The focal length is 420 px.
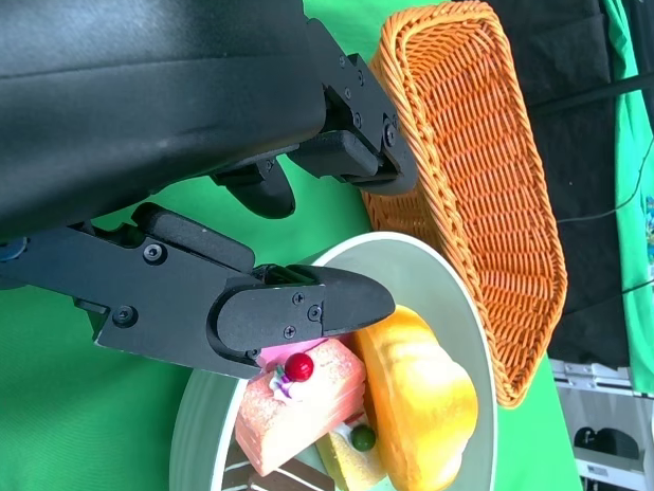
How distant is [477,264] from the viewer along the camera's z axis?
44.1 centimetres

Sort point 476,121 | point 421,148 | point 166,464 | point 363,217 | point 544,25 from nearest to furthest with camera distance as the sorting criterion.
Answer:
1. point 166,464
2. point 421,148
3. point 363,217
4. point 476,121
5. point 544,25

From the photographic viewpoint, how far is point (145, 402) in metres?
0.20

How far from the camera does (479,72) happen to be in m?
0.37

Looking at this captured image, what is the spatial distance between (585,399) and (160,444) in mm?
2173

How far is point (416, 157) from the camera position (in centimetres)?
25.2

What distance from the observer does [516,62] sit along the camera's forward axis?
783mm

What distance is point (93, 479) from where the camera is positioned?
0.18m

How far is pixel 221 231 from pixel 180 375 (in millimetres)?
82

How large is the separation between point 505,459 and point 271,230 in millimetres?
398

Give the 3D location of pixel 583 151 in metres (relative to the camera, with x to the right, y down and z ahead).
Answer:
(0.494, -0.180, 0.779)

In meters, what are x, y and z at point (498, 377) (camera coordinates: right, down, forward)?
(0.124, 0.095, 0.294)

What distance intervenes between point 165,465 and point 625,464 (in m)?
1.35

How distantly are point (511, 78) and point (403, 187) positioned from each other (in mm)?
266

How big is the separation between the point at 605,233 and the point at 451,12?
717mm

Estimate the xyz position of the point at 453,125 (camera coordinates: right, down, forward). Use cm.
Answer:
(12.4, -11.8, 40.2)

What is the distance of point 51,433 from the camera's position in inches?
6.94

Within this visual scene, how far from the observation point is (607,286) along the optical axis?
850 millimetres

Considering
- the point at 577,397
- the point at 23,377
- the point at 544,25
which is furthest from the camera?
the point at 577,397

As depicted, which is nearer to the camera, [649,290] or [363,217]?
[363,217]

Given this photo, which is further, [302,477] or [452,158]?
[452,158]

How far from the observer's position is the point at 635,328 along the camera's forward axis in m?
0.85

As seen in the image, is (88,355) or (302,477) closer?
(88,355)
